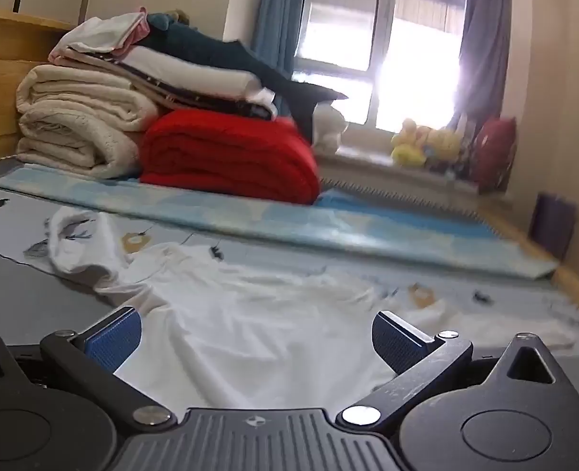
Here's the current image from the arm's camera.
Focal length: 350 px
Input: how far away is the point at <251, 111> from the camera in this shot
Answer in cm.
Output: 112.6 centimetres
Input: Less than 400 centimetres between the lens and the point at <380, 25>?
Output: yep
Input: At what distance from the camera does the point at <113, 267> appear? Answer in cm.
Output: 49.9 centimetres
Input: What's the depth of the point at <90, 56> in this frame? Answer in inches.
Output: 39.9 inches
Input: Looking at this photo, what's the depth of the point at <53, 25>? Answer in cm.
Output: 110.7 centimetres
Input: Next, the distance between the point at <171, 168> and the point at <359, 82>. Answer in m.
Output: 1.719 metres
